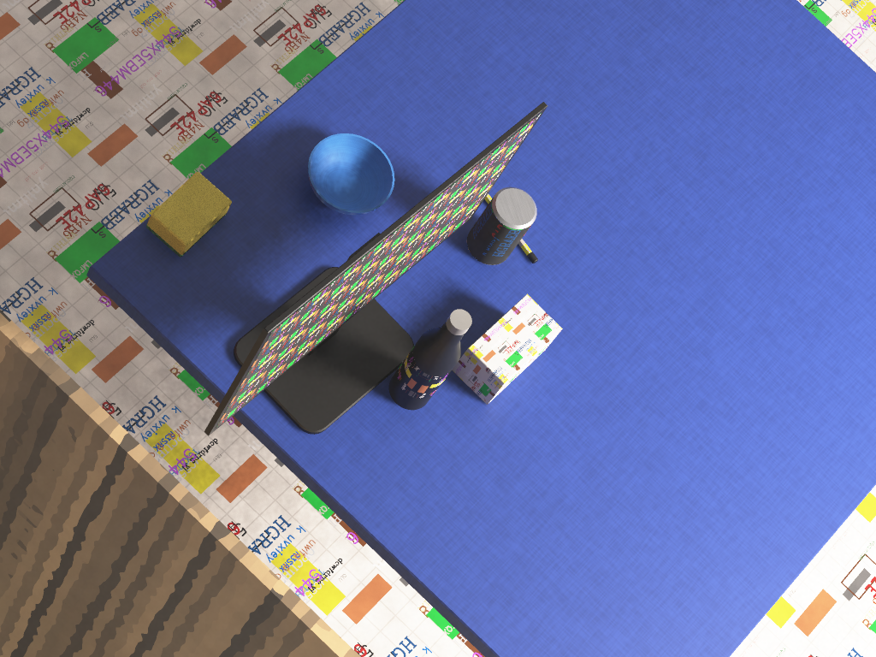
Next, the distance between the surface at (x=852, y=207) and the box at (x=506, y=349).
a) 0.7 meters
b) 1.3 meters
a
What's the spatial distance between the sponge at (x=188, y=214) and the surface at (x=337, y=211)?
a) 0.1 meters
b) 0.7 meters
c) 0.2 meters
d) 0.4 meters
c
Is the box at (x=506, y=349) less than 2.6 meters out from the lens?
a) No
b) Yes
a
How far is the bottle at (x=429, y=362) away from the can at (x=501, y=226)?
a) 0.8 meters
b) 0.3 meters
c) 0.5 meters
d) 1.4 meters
b
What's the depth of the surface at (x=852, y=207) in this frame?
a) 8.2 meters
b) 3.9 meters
b
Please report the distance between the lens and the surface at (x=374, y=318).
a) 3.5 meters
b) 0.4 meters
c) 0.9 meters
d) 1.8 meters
a
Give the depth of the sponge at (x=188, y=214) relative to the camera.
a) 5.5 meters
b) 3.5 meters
b
